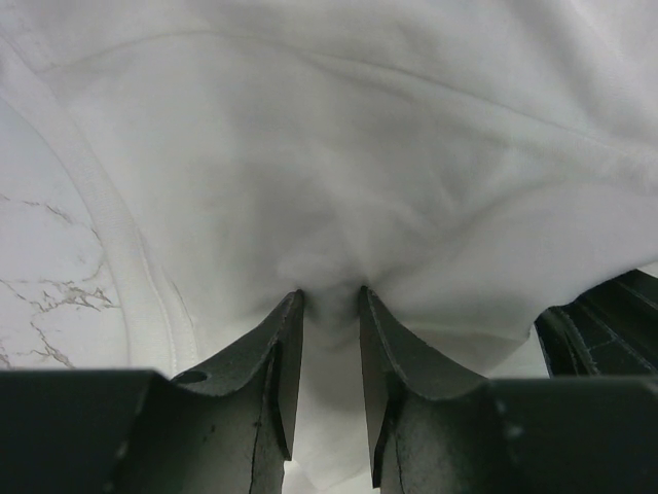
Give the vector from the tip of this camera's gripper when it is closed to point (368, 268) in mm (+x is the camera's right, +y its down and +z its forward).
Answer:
(13, -12, -7)

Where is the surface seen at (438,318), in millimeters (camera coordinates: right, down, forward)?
(38, 25, 146)

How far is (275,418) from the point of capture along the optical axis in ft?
0.270

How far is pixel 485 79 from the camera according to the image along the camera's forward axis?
4.55 inches

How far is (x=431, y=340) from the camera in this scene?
15.3cm

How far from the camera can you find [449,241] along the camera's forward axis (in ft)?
0.451

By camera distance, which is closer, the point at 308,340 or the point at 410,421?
the point at 410,421

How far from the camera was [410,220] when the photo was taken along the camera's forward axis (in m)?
0.134

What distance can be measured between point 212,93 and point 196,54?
1.2 cm

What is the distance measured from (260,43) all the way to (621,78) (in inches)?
4.06

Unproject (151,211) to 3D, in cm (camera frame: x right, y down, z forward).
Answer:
(-6.4, -1.3, 14.1)

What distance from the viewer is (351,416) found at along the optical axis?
171mm

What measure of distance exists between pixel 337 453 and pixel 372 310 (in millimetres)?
93

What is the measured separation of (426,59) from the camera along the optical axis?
11.3cm

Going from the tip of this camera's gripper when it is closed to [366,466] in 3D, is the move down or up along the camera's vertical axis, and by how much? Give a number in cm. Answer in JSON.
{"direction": "down", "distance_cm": 8.0}

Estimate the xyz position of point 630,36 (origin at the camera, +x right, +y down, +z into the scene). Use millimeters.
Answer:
(81, -58, 110)

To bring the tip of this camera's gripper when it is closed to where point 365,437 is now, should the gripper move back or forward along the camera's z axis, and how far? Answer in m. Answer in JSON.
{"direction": "forward", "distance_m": 0.027}

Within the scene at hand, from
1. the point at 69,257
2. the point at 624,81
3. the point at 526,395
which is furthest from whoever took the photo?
the point at 69,257

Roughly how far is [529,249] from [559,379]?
0.111m

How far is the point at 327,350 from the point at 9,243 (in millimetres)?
124

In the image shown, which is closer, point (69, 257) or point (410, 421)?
point (410, 421)

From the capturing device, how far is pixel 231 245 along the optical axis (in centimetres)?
14.4

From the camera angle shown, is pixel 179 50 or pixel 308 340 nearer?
pixel 179 50

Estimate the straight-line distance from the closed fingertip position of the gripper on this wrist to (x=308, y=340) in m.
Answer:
0.020

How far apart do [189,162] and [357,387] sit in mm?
108

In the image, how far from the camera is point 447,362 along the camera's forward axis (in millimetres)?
83

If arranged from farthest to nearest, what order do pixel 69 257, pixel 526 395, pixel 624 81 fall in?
pixel 69 257, pixel 624 81, pixel 526 395
